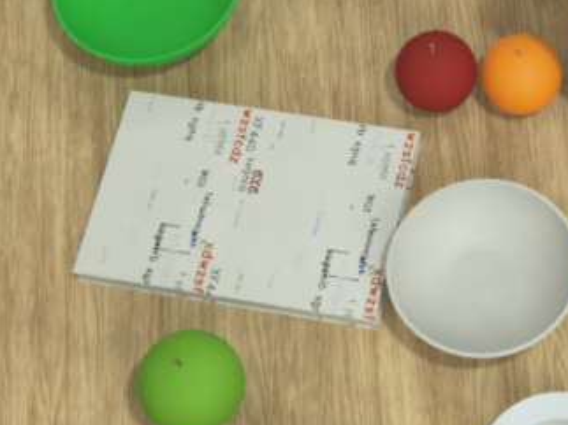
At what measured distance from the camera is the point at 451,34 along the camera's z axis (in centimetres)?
129.8

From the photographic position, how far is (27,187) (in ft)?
4.438

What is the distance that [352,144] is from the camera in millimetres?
1306

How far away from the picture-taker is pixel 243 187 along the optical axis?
1.304 m

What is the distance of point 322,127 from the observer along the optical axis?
1.316 meters

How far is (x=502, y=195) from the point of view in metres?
1.254

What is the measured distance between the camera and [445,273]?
4.137 ft

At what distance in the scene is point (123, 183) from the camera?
4.337 feet

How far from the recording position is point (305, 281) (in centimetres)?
126.3
